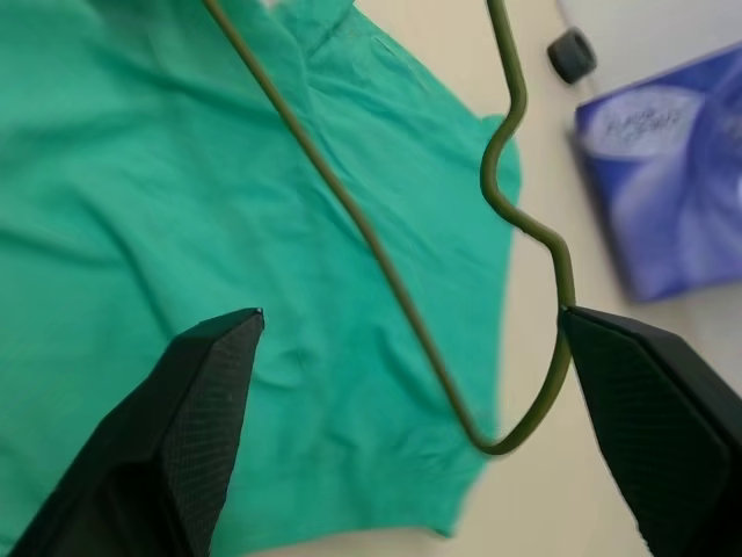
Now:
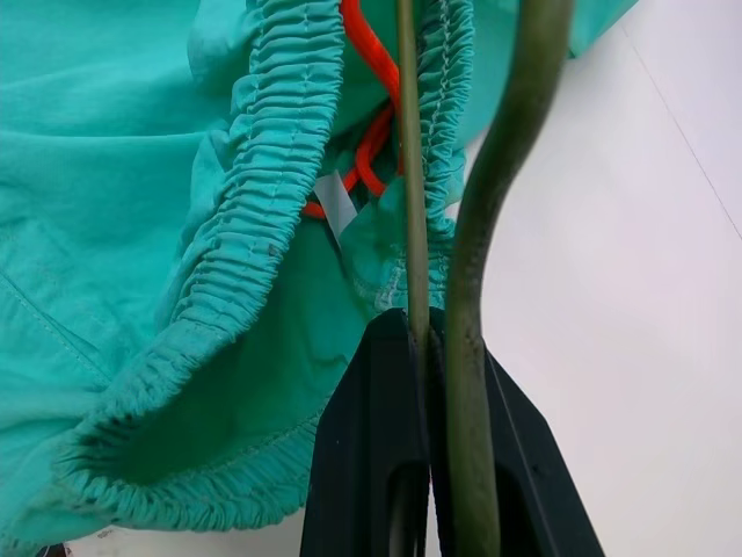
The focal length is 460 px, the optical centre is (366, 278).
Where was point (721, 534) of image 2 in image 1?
out of view
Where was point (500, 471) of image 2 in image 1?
on the gripper
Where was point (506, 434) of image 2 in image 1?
on the gripper
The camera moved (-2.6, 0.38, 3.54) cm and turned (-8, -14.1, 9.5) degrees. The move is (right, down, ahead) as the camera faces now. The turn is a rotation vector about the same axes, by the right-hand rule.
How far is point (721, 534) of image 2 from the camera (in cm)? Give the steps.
Match in image 1: out of view, so can't triangulate
Estimated depth ≈ 21.1 cm
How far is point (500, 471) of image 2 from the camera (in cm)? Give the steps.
Match in image 1: it moves with the camera, so can't triangulate
Estimated depth ≈ 6.1 cm
